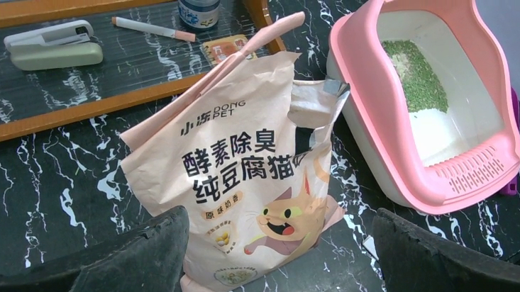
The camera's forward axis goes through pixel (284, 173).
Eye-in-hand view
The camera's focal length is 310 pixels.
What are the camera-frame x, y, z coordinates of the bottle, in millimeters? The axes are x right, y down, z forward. -135, -245, 479
